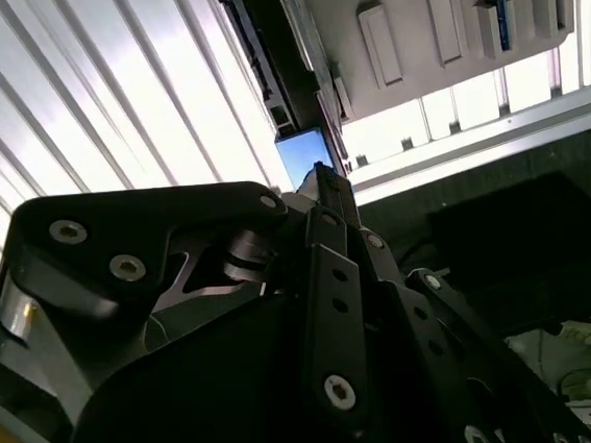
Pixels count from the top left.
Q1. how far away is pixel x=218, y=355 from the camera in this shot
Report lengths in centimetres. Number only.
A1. 6.9

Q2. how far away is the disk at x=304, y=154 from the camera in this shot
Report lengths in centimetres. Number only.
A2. 17.8

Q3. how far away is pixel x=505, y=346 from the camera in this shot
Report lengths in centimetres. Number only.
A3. 10.3

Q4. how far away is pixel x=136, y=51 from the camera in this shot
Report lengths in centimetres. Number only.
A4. 30.5

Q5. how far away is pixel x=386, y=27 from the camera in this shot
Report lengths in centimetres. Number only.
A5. 27.9

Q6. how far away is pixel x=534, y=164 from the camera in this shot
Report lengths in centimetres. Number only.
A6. 120.2

